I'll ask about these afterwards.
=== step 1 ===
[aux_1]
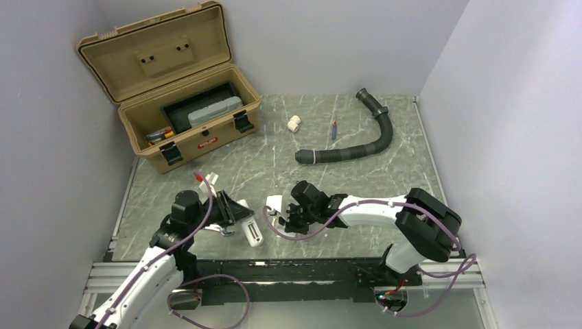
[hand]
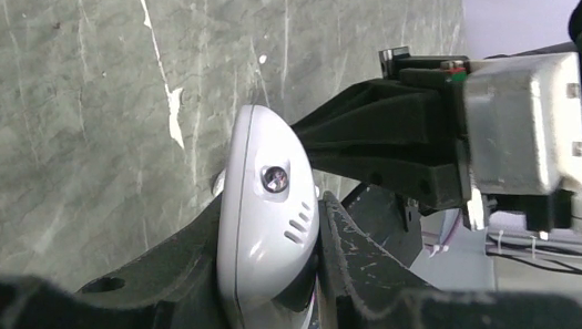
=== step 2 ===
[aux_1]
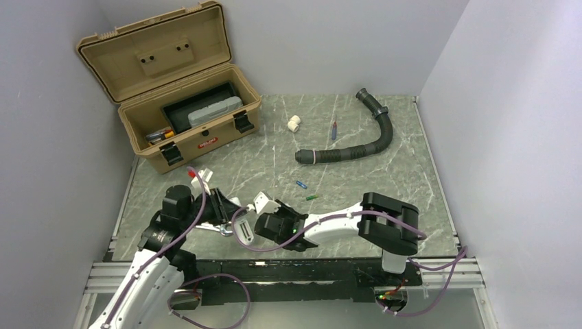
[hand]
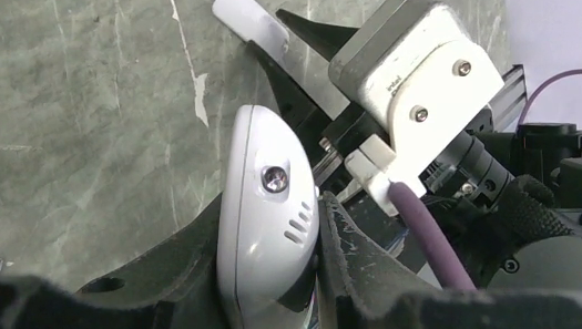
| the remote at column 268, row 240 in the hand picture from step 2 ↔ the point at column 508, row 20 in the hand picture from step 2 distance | 742 millimetres |
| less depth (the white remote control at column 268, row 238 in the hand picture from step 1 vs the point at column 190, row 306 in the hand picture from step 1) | the point at column 190, row 306 in the hand picture from step 1 |
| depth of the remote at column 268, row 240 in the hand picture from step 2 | 96 millimetres |
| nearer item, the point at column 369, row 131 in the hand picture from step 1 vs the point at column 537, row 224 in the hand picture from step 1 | the point at column 537, row 224 in the hand picture from step 1 |
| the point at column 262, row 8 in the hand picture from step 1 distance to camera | 309 millimetres |
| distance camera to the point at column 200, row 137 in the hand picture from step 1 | 267 millimetres |
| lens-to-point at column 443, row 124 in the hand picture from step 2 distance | 156 millimetres |
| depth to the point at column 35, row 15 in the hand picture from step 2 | 216 millimetres |
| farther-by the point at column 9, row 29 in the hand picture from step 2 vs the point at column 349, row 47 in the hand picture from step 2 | 47 millimetres |
